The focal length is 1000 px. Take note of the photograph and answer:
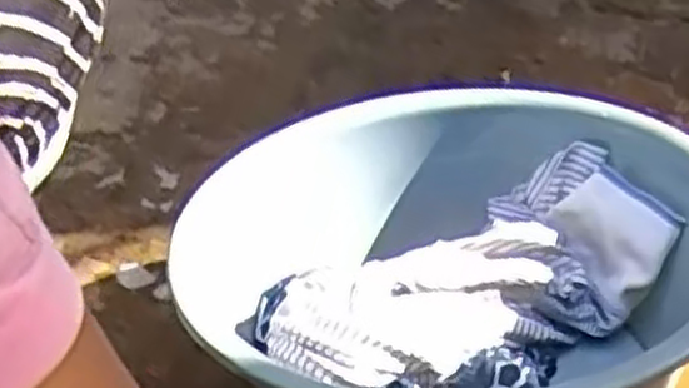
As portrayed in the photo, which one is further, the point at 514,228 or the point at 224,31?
the point at 224,31

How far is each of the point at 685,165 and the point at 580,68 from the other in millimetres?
388

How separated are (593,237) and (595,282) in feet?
0.106

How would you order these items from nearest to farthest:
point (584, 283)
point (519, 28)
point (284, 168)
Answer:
point (584, 283)
point (284, 168)
point (519, 28)

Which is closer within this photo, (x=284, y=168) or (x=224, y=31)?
(x=284, y=168)

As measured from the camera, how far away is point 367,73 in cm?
100.4

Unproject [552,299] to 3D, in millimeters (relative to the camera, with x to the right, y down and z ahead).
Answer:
(144, 73, 685)

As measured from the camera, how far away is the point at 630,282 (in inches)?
26.59

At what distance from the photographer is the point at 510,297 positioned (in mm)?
664

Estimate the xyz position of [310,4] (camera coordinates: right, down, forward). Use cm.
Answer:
(-3.7, -21.2, 114.3)

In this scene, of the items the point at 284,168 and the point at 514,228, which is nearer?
the point at 514,228

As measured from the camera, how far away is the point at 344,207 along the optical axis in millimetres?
774

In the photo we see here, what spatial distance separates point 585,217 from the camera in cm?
70.9

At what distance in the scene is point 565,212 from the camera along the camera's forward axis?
72.2 cm

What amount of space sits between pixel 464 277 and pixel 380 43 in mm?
409

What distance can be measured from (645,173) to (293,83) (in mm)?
451

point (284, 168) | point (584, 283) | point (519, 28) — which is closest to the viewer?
point (584, 283)

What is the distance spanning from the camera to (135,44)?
1144 millimetres

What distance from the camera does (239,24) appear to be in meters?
1.130

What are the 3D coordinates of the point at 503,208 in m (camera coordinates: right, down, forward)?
(0.122, 0.011, 0.760)

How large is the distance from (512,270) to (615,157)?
0.121 m

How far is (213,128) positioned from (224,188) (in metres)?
0.252

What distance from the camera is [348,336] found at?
0.572 meters
